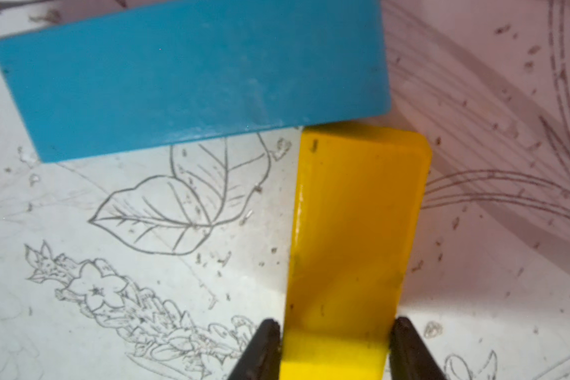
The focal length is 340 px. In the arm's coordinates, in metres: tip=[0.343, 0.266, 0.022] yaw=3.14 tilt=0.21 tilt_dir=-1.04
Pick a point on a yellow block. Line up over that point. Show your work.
Yellow block: pixel (356, 227)
Where the gripper would land: (338, 340)
Gap right in the image: about 0.005 m
Gap up in the image: about 0.034 m
Image right, in the arm's axes = (cos(yaw), sin(yaw)) = (cos(3.14), sin(3.14)) = (-1.000, 0.002)
Image up, in the arm's axes = (-sin(yaw), cos(yaw)) = (-0.002, -1.000)
Move = gap right * image right + gap up * image up = 0.005 * (-1.000, 0.002) + 0.034 * (-0.002, -1.000) = (-0.005, -0.034) m
Target = tip + move = (0.343, 0.266) + (-0.005, -0.034) = (0.338, 0.232) m
Length of the move = sqrt((-0.005)^2 + (-0.034)^2) = 0.034 m
Lined up already (within 0.02 m)? 0.034 >= 0.02, so no
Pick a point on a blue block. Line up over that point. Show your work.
Blue block: pixel (189, 61)
Where the gripper would land: (338, 340)
Gap right in the image: about -0.033 m
Gap up in the image: about 0.071 m
Image right, in the arm's axes = (cos(yaw), sin(yaw)) = (cos(3.14), sin(3.14)) = (-1.000, 0.002)
Image up, in the arm's axes = (-sin(yaw), cos(yaw)) = (-0.002, -1.000)
Move = gap right * image right + gap up * image up = -0.033 * (-1.000, 0.002) + 0.071 * (-0.002, -1.000) = (0.033, -0.071) m
Target = tip + move = (0.343, 0.266) + (0.033, -0.071) = (0.376, 0.195) m
Length of the move = sqrt(0.033^2 + (-0.071)^2) = 0.078 m
Lined up already (within 0.02 m)? 0.078 >= 0.02, so no
